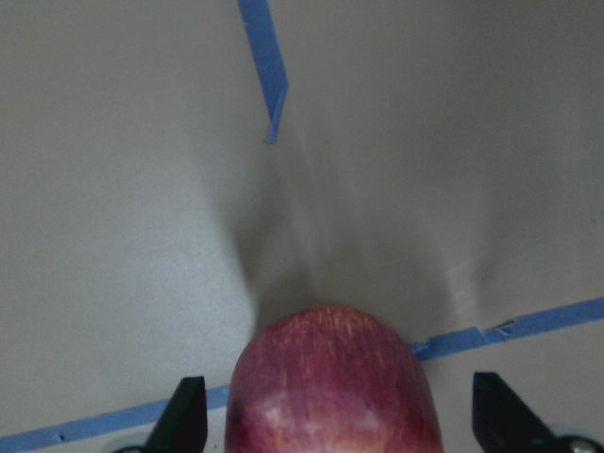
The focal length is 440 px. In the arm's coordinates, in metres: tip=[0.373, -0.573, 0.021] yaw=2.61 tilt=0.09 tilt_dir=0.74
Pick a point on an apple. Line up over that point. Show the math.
Apple: pixel (332, 387)
Going straight down, the gripper lands at: (334, 354)
Gap right in the image: about -0.003 m
Gap up in the image: about 0.018 m, ignoring height (the point only appears below the landing spot because of the viewpoint)
Image right, in the arm's axes = (cos(yaw), sin(yaw)) = (cos(2.61), sin(2.61)) = (-0.862, 0.507)
Image up, in the arm's axes = (-sin(yaw), cos(yaw)) = (-0.507, -0.862)
Move = gap right * image right + gap up * image up = -0.003 * (-0.862, 0.507) + 0.018 * (-0.507, -0.862) = (-0.007, -0.017) m
Goal = tip + move = (0.373, -0.573) + (-0.007, -0.017) = (0.366, -0.590) m
Distance to move = sqrt((-0.007)^2 + (-0.017)^2) = 0.018 m
Lined up before moving (within 0.02 m)? 0.018 < 0.02, so yes
